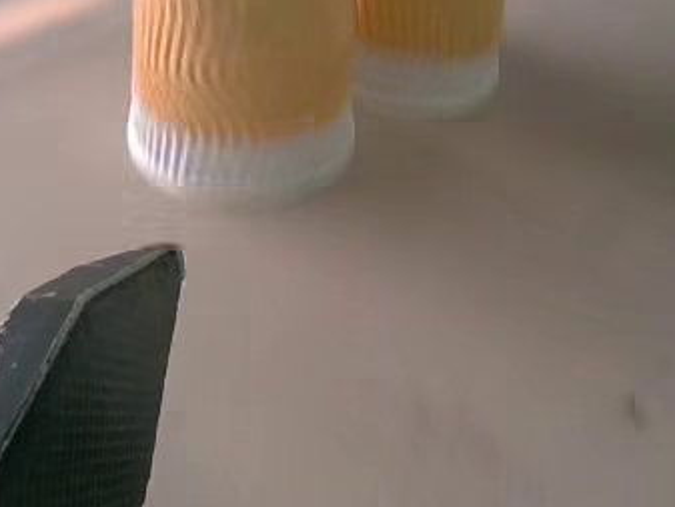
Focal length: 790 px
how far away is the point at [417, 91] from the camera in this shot 279 mm
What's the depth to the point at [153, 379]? 87 mm
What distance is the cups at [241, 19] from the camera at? 211 mm
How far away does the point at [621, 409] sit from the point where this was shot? 200 mm
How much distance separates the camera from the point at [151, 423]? 85 mm
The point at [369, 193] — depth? 254 mm
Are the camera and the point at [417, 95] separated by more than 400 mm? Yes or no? no
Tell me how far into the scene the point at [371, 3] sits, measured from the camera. 264 mm
